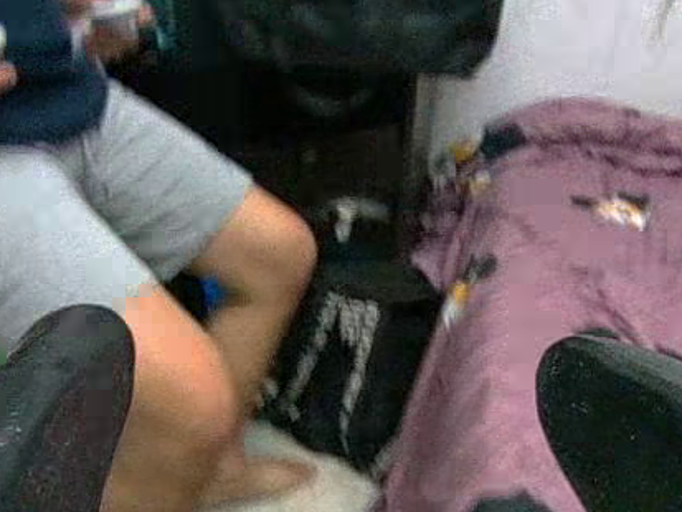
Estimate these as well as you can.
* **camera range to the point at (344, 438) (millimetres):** 1165
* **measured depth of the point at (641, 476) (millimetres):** 79
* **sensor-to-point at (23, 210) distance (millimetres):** 611
